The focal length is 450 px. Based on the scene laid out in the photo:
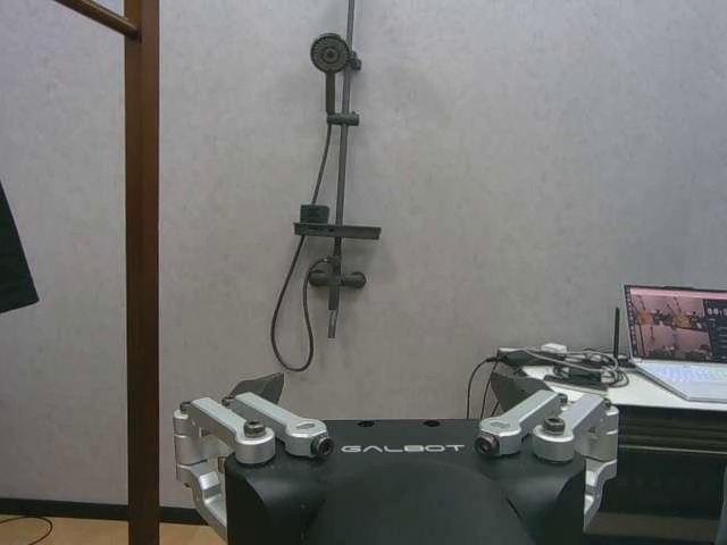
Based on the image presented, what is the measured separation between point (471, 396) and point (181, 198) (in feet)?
4.034

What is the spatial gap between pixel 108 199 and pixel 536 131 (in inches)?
58.64

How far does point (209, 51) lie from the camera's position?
1.493m

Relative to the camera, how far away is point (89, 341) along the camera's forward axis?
1.591 meters

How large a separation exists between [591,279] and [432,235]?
1.884ft

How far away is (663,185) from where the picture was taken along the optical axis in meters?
1.507

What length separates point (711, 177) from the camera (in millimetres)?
1502

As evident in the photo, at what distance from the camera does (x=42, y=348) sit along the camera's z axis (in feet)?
5.234

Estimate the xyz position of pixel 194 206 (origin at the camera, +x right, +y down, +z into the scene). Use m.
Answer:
(-0.590, -0.250, 1.541)

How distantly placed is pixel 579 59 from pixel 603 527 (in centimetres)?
151.3

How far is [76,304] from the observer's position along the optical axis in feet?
5.184

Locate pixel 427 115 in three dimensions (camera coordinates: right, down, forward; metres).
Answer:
(0.210, -0.550, 1.501)

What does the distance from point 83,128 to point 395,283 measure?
1.202 m

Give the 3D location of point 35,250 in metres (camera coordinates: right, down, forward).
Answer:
(-1.163, -0.099, 1.562)

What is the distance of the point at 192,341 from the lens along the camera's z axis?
1.583 m

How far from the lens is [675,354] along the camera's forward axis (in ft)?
4.329

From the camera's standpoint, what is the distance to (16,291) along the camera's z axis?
364 mm

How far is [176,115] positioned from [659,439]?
170.7 cm
